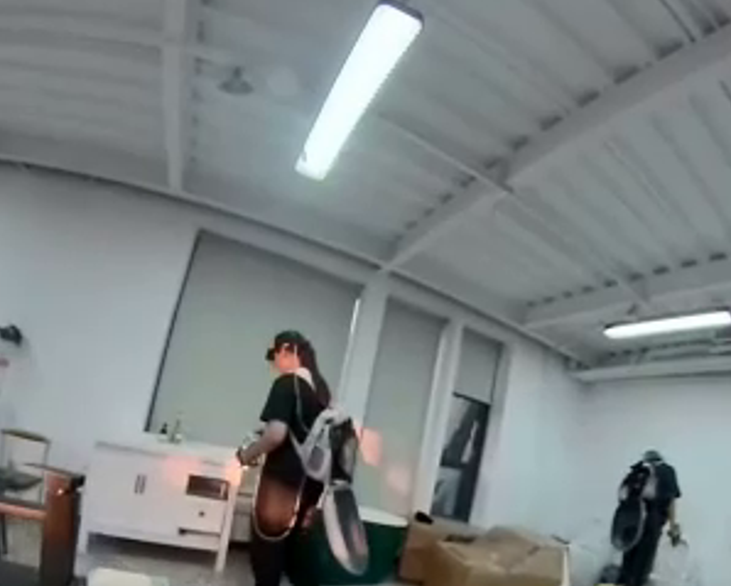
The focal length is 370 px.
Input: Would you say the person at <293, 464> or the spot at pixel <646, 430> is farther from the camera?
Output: The spot at pixel <646, 430>
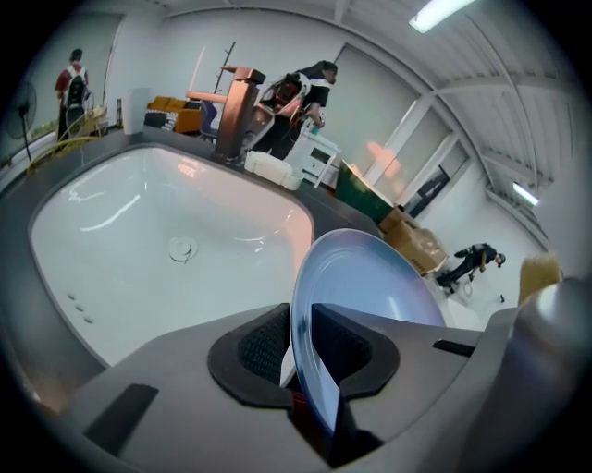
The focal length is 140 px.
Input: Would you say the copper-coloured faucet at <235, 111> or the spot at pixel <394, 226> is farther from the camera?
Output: The spot at pixel <394, 226>
